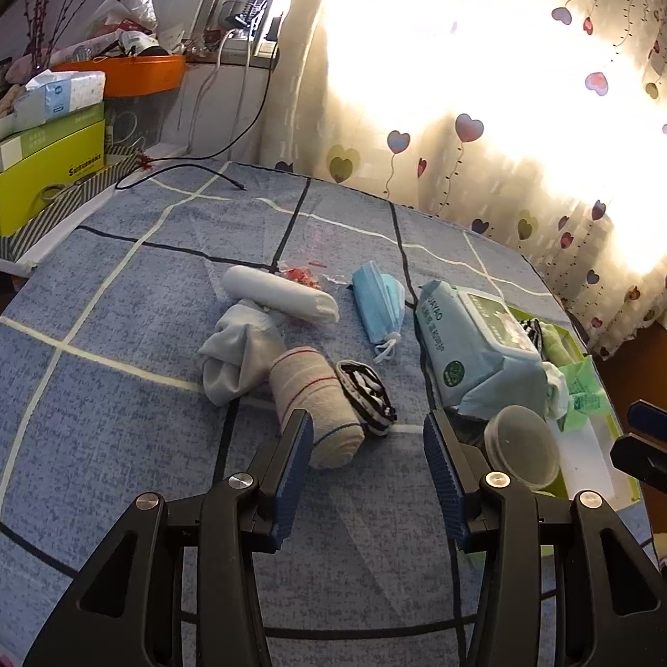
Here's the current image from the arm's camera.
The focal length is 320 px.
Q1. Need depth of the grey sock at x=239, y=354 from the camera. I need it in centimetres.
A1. about 20.3 centimetres

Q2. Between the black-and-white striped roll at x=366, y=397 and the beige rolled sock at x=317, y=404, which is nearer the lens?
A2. the beige rolled sock

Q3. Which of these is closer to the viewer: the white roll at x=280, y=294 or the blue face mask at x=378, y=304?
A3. the white roll

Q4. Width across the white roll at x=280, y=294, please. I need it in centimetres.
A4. about 2.6 centimetres

